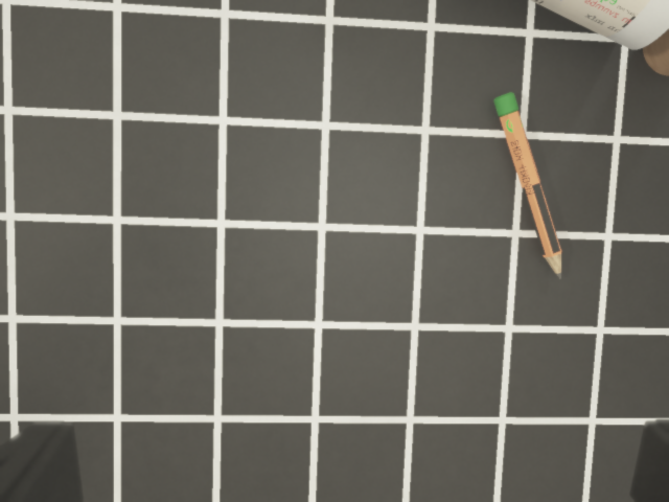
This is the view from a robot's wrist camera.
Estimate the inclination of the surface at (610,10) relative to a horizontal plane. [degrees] 65°
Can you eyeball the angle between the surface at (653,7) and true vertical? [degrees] 45°
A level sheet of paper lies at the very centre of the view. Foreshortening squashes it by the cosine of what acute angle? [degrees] 7°
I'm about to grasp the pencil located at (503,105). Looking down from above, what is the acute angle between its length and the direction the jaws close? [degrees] 69°
